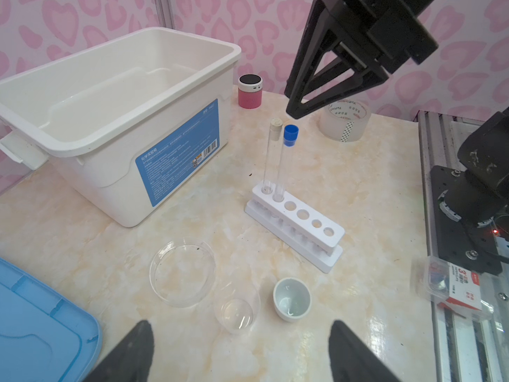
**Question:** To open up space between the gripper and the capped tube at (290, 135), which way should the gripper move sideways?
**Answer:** Left

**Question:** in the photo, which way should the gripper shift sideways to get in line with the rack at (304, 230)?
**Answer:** Right

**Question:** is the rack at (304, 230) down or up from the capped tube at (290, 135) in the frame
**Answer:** Down

